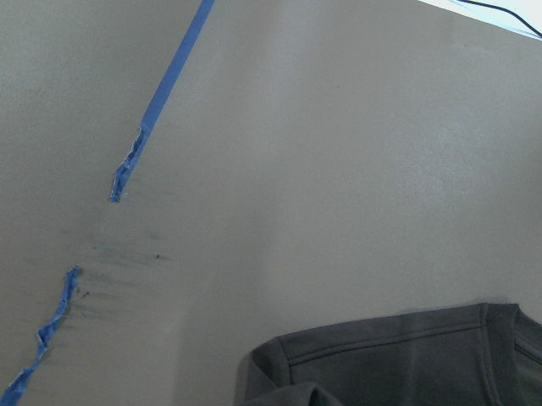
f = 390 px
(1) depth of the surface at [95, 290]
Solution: 23.6 centimetres
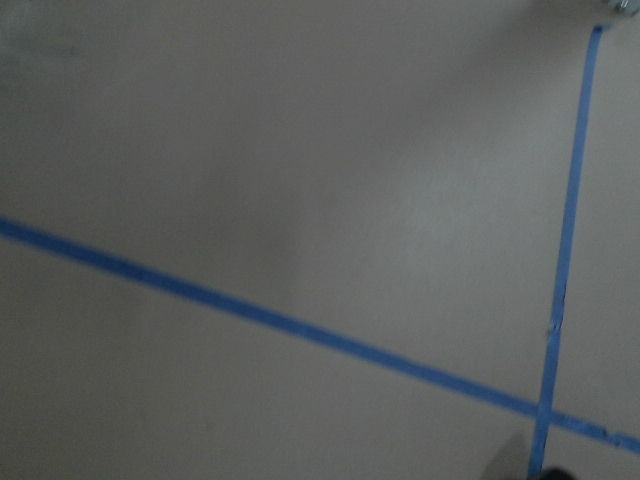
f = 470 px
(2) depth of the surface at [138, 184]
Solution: 29.4 centimetres
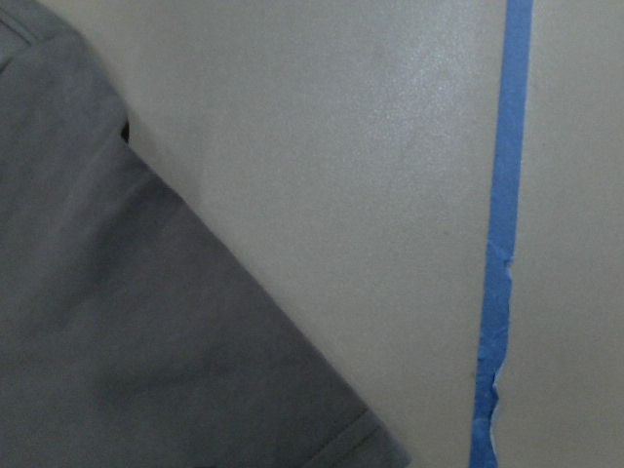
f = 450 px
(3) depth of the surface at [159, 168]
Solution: 17.5 centimetres
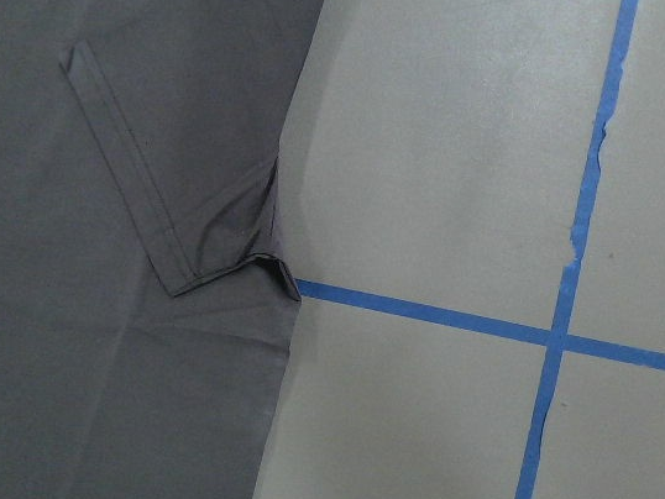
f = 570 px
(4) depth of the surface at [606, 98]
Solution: 35.0 centimetres
